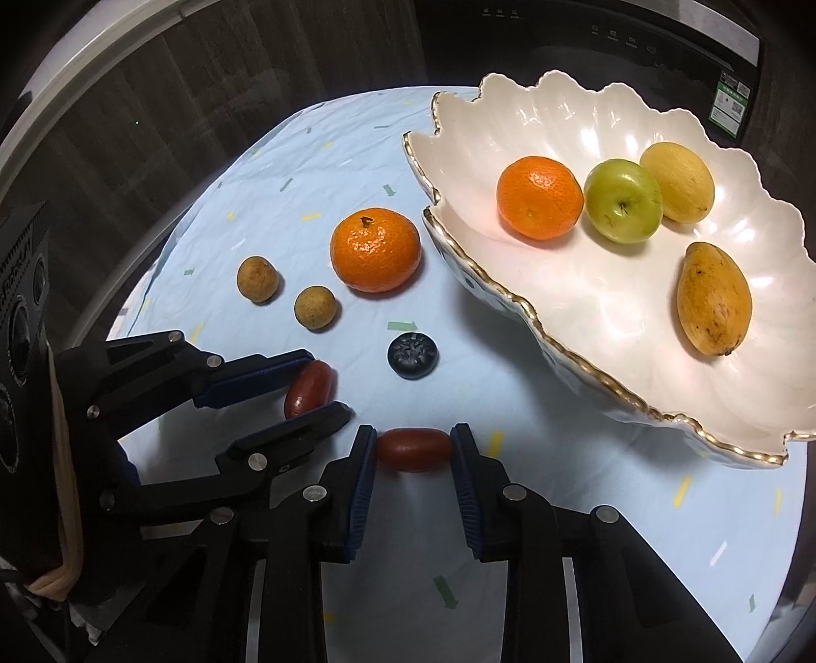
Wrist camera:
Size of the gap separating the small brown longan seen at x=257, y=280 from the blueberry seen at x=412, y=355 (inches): 3.3 inches
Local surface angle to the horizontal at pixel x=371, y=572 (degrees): 0 degrees
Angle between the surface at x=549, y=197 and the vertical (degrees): 35 degrees
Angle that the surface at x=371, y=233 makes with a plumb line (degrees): 73 degrees
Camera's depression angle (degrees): 60 degrees
